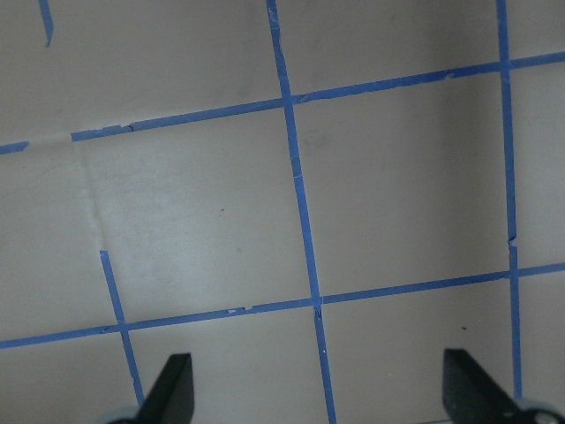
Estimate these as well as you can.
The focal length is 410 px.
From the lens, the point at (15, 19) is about 44.5 cm away.
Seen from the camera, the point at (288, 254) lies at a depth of 49.4 cm.
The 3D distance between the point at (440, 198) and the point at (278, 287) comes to 21.9 cm.
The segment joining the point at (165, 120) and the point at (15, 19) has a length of 19.3 cm.
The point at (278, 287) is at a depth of 50.4 cm.
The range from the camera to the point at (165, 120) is 46.4 cm.
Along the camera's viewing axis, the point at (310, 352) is 52.1 cm out.
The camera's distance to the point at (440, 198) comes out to 47.5 cm.
